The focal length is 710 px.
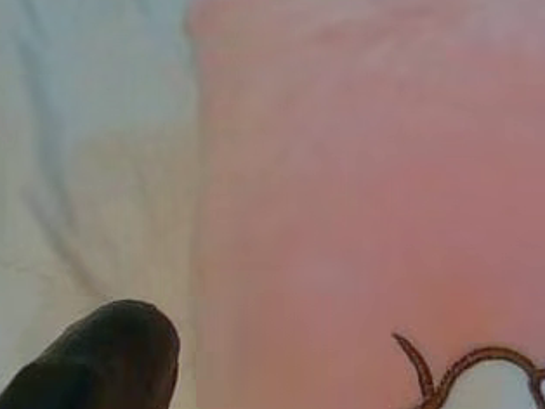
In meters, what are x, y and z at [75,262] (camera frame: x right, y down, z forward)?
(-0.096, 0.030, 0.356)

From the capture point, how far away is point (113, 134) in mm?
429

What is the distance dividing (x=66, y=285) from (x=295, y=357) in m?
0.206

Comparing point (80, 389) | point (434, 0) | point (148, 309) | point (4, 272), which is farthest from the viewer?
point (4, 272)

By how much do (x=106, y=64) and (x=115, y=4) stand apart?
0.265 ft

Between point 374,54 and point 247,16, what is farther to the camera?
point 247,16

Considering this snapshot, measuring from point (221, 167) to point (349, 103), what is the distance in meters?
0.049

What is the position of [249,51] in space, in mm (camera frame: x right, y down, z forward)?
(-8, -58, 281)

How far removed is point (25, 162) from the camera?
41.2 centimetres

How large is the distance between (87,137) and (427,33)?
0.246m

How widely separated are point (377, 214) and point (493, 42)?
0.268ft

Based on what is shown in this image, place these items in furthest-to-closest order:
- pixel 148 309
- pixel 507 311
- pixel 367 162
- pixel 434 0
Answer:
pixel 434 0
pixel 367 162
pixel 507 311
pixel 148 309

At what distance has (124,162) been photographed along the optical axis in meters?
0.411

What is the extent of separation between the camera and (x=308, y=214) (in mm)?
197

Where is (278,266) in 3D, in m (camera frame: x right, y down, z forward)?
(0.002, 0.017, 0.191)

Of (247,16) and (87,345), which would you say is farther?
(247,16)

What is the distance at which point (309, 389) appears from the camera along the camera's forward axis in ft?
0.522

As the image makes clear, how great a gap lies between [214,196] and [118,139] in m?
0.203

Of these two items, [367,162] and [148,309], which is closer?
[148,309]

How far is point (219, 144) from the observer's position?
251mm

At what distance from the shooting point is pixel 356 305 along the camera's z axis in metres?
0.168

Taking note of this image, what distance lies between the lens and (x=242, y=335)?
0.187 metres

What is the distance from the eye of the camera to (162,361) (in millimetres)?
100
